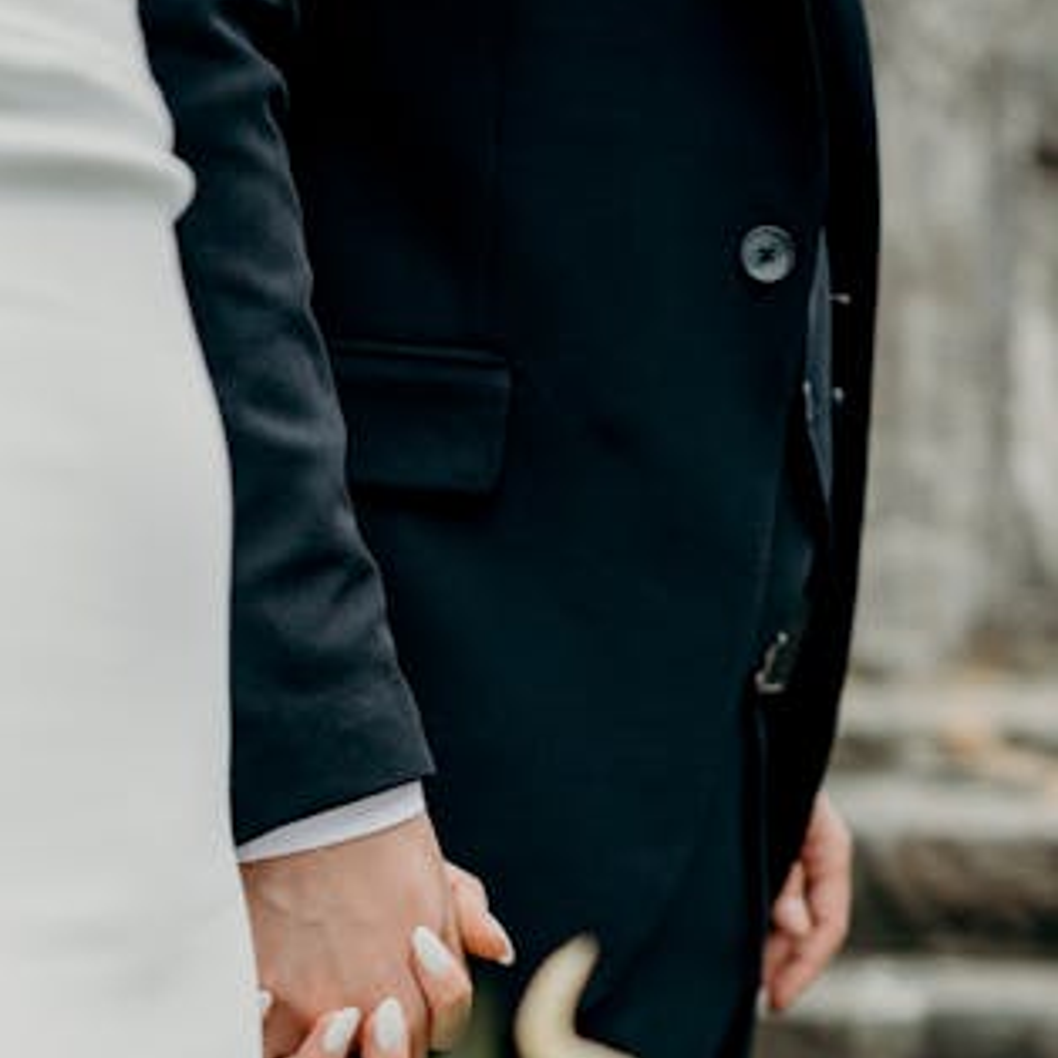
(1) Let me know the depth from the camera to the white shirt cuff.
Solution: 1.51 m
